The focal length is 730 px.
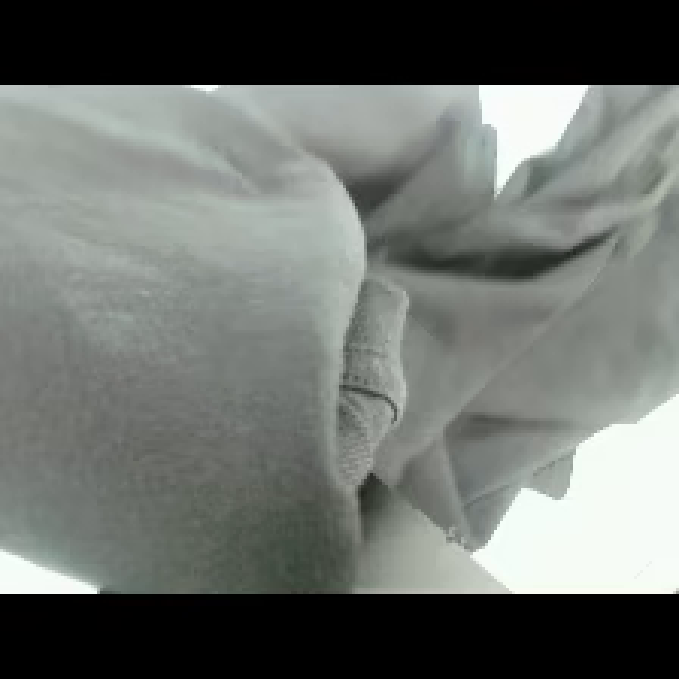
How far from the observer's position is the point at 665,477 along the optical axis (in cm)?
54.1

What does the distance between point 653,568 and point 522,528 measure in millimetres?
182

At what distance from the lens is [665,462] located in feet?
1.764

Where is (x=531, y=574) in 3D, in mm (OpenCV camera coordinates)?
(132, 137, 448)

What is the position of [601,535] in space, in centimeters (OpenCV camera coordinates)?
(19.3, 12.5, 49.4)

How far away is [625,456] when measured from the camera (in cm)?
50.0

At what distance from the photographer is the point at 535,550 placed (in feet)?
1.465

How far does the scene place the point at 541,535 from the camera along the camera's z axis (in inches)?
17.61

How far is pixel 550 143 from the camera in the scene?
15.21 inches

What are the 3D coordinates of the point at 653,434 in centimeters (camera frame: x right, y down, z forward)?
(24.1, 6.0, 52.1)

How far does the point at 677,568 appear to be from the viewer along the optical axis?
1.853ft

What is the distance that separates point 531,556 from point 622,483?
0.104 metres

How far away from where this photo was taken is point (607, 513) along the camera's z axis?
0.495 m

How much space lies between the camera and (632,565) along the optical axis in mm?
523

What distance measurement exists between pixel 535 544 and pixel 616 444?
0.322 feet
